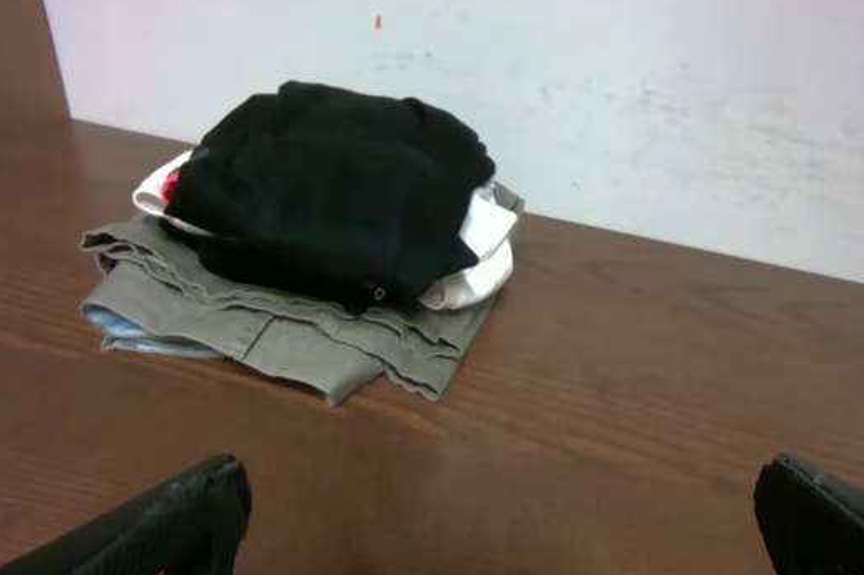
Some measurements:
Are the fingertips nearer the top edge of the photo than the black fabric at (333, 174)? no
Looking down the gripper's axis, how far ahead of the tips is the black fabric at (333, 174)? 23.1 cm
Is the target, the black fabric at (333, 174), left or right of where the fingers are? left
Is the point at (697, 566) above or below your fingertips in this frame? below
